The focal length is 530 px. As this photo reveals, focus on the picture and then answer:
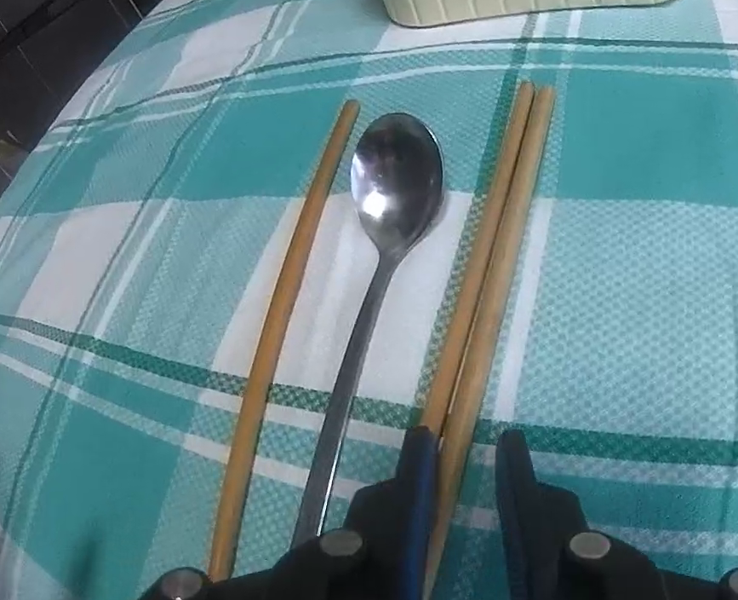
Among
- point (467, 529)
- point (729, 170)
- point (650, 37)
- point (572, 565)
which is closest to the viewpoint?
point (572, 565)

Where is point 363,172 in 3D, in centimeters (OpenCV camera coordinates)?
(-0.3, -4.1, 16.7)

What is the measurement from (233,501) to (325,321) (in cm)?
6.2

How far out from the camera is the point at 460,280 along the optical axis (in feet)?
0.493

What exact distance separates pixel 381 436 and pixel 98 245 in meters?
0.193

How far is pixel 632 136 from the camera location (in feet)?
0.514

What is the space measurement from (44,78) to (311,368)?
1.287 meters

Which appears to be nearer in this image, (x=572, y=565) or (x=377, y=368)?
(x=572, y=565)

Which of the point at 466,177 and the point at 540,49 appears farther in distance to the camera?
the point at 540,49

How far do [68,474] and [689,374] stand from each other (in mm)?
216

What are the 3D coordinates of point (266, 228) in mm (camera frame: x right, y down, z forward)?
(-40, -27, 198)

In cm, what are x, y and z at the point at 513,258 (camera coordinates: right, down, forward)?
(4.2, -1.2, 14.8)

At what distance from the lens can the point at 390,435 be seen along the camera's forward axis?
0.134m

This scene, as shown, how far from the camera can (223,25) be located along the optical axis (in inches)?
13.71

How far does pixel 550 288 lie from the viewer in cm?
14.0

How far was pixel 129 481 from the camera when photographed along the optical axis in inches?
6.36

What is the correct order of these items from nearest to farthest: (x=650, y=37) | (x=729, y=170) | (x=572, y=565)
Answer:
(x=572, y=565), (x=729, y=170), (x=650, y=37)

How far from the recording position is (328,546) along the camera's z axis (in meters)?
0.077

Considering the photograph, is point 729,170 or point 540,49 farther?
point 540,49

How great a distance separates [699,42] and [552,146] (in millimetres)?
95

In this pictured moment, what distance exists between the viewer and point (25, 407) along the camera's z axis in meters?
0.208

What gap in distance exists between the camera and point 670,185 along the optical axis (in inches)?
5.58

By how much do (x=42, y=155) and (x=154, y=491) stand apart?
1.142 ft
